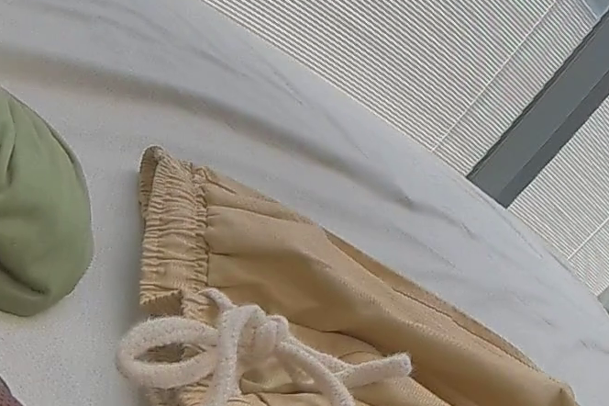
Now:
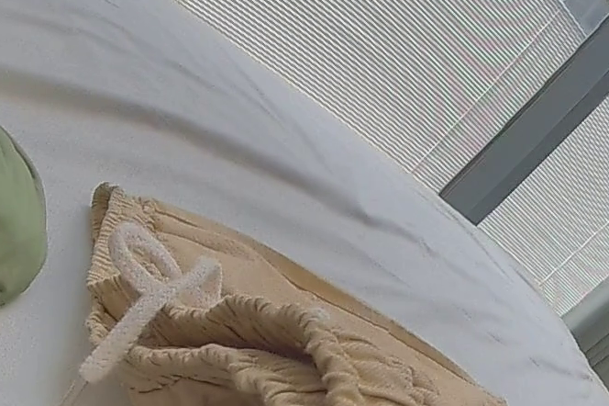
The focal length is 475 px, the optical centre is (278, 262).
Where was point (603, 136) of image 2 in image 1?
out of view
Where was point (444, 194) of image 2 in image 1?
[471, 178]
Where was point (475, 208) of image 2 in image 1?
[502, 192]
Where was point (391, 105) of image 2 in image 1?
[413, 89]
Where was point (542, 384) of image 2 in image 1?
[594, 366]
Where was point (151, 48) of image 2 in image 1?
[173, 35]
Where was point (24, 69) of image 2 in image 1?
[46, 53]
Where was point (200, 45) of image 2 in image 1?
[220, 34]
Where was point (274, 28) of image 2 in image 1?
[290, 17]
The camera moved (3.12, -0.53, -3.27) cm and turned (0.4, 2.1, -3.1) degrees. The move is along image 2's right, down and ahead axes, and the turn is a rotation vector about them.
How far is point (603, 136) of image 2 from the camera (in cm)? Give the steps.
In image 1: out of view, so can't triangulate
Depth by eye ≈ 129.7 cm
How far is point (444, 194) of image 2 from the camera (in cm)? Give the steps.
In image 1: (471, 178)
Lens distortion: too large to triangulate
Depth by eye ≈ 148.9 cm
